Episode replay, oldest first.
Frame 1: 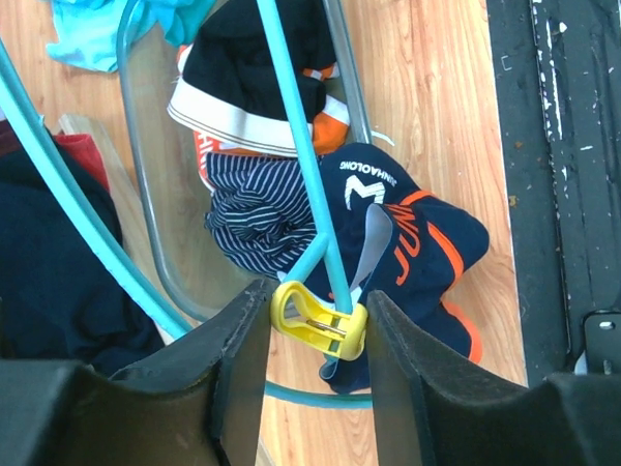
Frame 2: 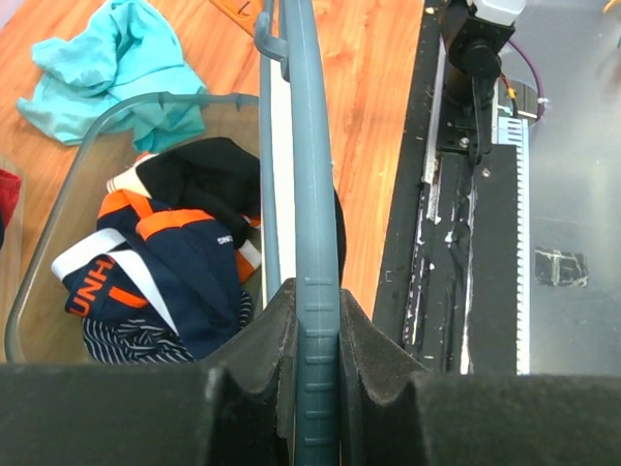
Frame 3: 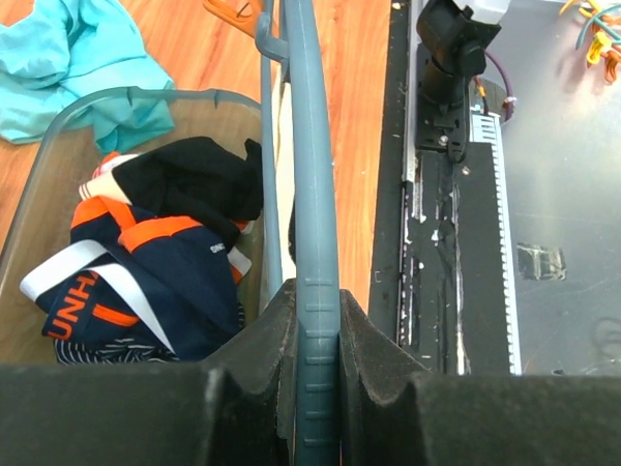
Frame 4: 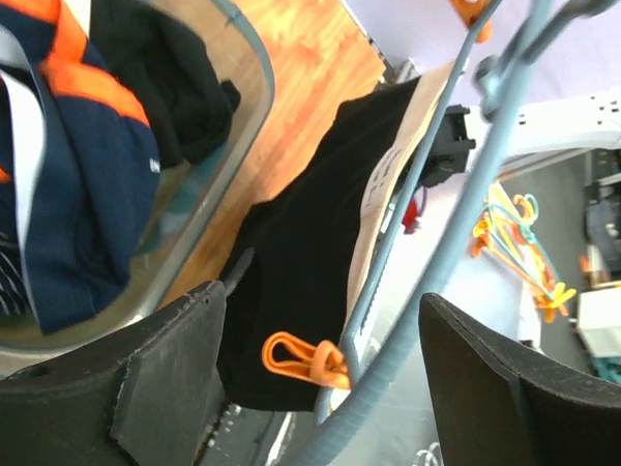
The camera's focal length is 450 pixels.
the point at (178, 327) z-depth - 103 mm.
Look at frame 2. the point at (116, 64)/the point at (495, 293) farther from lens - The point at (116, 64).
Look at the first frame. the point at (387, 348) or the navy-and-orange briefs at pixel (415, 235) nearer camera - The point at (387, 348).
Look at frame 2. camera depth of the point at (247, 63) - 695 mm.
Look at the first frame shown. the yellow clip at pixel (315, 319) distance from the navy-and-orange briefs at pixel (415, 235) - 104 mm.
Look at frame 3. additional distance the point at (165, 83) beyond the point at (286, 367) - 502 mm.
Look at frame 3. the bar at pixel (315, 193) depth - 117 mm.
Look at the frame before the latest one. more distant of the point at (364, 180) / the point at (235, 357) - The point at (364, 180).
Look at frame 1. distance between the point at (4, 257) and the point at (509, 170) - 522 mm.
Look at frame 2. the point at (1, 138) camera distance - 657 mm.
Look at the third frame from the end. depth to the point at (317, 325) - 108 mm.
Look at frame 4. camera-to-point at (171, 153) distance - 348 mm.
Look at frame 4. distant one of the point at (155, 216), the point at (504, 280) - The point at (504, 280).
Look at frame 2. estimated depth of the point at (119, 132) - 577 mm.
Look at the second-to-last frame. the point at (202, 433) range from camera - 36 mm.
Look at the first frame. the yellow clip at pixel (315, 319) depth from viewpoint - 144 mm.
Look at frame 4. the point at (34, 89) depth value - 262 mm.
